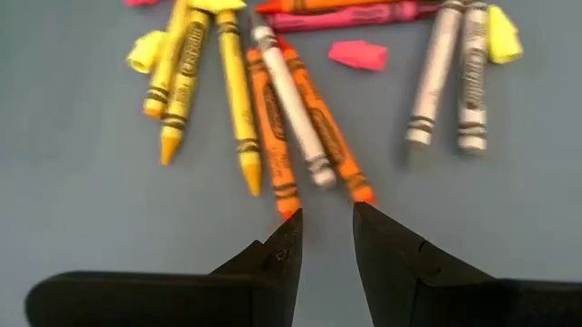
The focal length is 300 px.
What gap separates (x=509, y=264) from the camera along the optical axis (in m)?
0.122

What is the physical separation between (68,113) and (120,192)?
0.052 meters

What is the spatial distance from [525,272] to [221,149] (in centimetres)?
14.2

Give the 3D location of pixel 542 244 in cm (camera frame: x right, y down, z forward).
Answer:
(10.5, 3.3, 12.2)

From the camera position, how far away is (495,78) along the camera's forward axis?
13.6cm

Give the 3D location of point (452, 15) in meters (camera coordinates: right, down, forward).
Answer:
(0.072, -0.068, 0.132)

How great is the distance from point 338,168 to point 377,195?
21 mm

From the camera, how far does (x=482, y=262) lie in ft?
0.403

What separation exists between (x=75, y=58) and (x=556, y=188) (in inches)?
9.53

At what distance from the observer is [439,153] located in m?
0.132

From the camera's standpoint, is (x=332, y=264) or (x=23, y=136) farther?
(x=23, y=136)

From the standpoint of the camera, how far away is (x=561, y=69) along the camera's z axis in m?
0.135

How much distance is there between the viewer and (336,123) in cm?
13.8

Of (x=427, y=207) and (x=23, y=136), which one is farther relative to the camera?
(x=23, y=136)

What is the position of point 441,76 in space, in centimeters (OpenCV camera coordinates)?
(6.6, -4.0, 13.1)

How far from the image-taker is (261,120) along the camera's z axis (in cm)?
13.6

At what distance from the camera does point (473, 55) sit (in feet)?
0.428

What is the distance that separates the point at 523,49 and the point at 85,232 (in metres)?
0.225

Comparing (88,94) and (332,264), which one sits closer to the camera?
(332,264)

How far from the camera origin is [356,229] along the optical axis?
0.095 m
